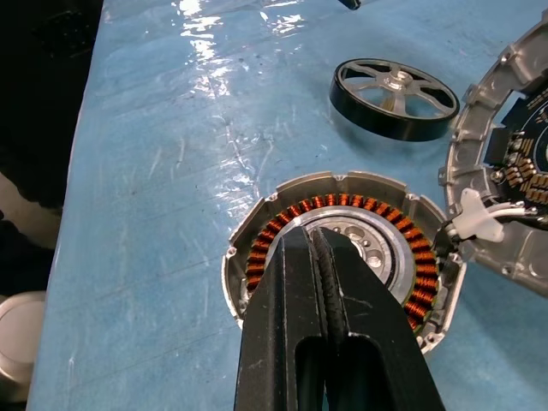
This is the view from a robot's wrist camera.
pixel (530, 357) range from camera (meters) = 0.131
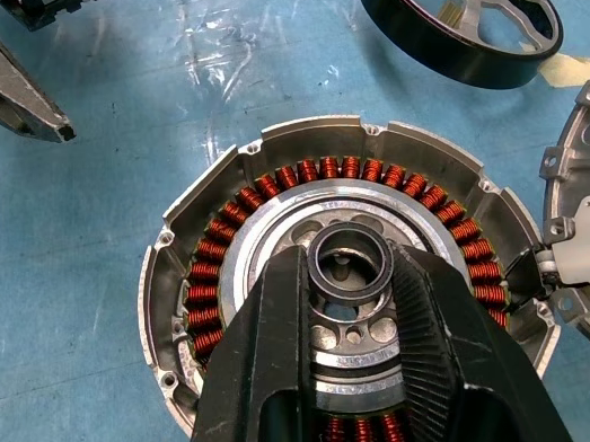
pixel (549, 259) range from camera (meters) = 0.100
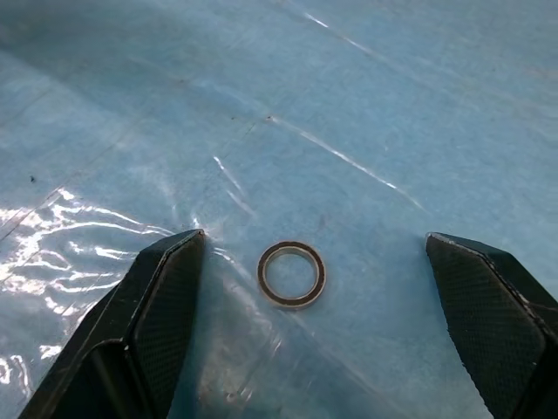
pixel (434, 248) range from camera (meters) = 0.099
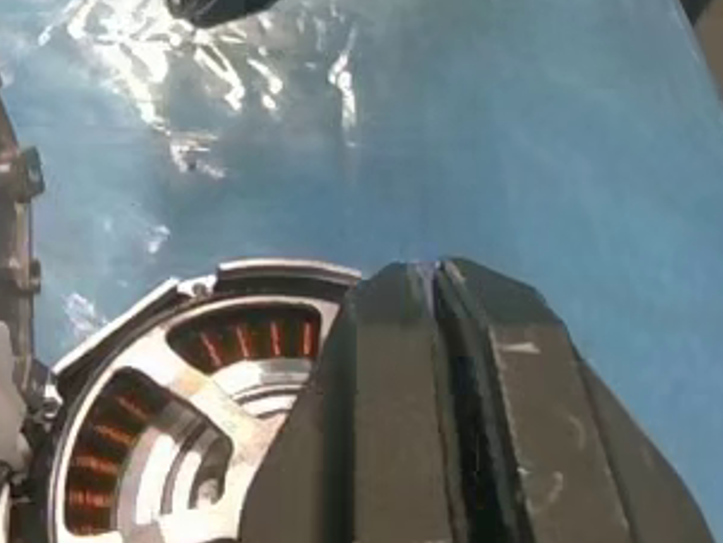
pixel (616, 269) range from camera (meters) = 0.248
